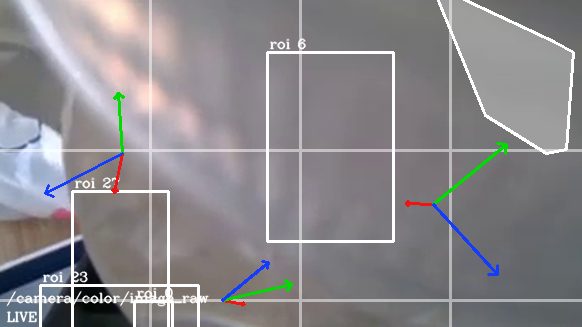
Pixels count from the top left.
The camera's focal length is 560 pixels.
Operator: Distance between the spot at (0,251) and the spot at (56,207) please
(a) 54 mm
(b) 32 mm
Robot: a
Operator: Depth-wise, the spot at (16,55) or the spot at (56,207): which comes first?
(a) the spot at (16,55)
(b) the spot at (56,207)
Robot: b
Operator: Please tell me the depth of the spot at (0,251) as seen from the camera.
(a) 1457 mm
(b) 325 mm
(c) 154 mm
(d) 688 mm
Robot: b
